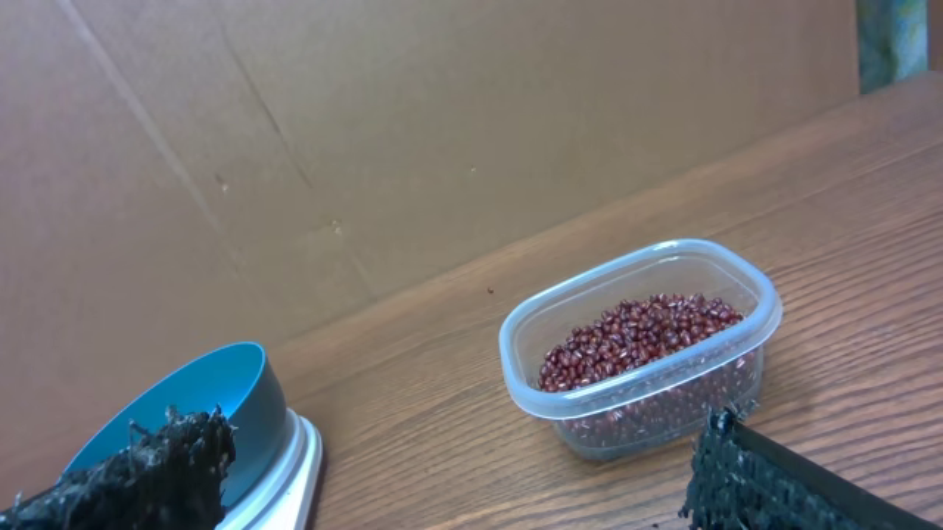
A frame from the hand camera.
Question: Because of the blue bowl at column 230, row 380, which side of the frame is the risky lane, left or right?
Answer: left

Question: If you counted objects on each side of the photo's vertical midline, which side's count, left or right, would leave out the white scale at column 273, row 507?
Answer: right

